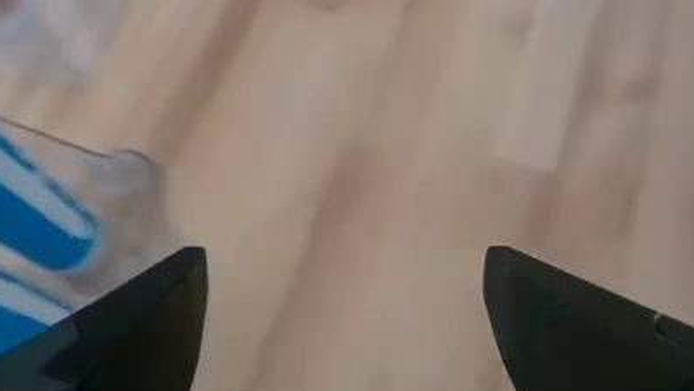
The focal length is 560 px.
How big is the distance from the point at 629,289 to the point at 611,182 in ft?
0.231

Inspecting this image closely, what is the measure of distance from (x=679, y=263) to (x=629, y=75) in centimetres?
13.8

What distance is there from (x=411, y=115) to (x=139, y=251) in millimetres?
210

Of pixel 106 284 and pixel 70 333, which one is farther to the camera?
pixel 106 284

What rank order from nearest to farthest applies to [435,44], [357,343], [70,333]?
1. [70,333]
2. [357,343]
3. [435,44]

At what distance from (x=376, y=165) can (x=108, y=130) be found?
0.202 m

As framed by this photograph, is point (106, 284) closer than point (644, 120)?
Yes

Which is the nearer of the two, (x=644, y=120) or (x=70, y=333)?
(x=70, y=333)

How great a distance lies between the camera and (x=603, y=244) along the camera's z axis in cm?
35.8

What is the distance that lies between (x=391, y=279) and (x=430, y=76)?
0.155 m

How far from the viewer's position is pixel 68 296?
1.162ft

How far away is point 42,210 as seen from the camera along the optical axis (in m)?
0.288

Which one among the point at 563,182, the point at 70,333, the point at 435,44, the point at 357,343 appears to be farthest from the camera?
the point at 435,44

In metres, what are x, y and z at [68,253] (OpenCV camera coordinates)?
(-0.170, 0.035, 0.328)

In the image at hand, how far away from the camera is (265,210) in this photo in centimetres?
37.6

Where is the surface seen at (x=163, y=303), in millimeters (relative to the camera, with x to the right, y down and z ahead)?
(-26, 15, 78)

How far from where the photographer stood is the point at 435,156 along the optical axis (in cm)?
38.7

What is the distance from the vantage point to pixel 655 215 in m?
0.366

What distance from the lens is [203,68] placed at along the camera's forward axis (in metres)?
0.427

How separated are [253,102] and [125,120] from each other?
9.9cm

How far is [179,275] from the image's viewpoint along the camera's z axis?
0.287 feet

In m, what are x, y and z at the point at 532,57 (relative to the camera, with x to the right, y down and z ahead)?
(0.134, -0.101, 0.418)

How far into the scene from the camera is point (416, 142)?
0.392 m
